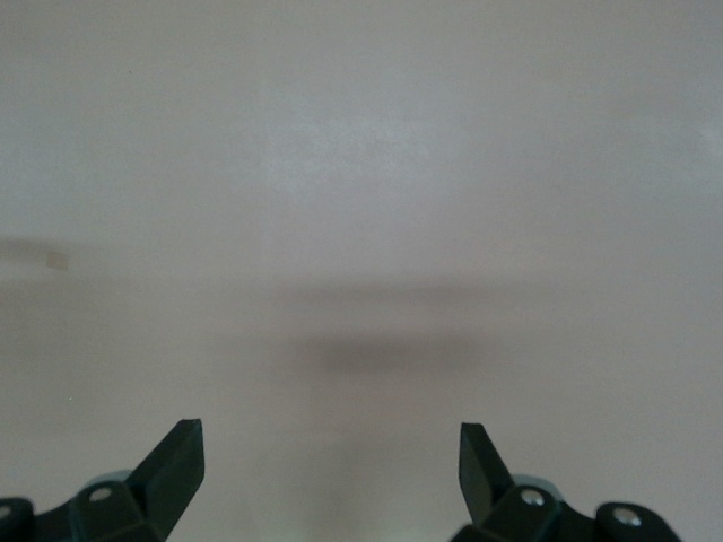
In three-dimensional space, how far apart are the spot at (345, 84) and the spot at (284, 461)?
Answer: 511 millimetres
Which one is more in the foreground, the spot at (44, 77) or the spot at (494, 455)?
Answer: the spot at (494, 455)
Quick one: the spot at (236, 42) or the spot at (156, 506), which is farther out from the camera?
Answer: the spot at (236, 42)
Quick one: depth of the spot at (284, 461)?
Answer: 612 millimetres
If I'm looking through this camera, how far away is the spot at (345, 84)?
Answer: 534 millimetres
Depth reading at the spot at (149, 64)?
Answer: 534 millimetres
